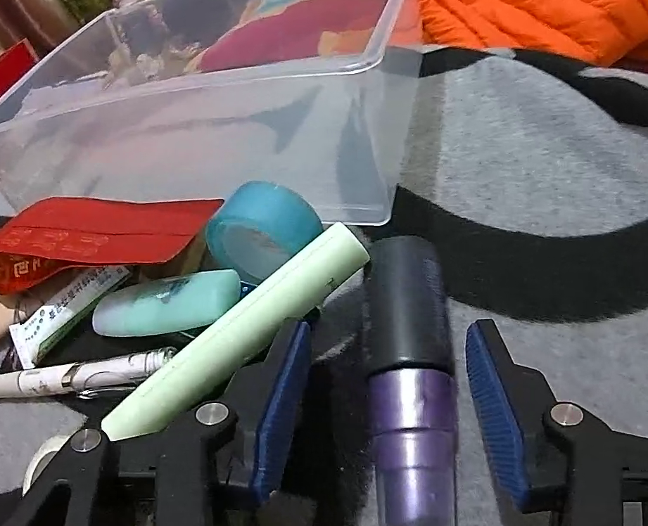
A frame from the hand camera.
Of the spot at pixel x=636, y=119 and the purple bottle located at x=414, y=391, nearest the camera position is the purple bottle located at x=414, y=391.
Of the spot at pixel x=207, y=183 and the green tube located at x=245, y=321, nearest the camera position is the green tube located at x=245, y=321.
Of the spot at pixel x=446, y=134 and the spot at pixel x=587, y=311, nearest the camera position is the spot at pixel x=587, y=311.
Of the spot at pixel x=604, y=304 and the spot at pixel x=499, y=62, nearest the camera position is the spot at pixel x=604, y=304.
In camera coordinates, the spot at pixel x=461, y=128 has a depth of 0.19 m.
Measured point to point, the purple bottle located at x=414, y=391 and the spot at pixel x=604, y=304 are 0.07 m apart.
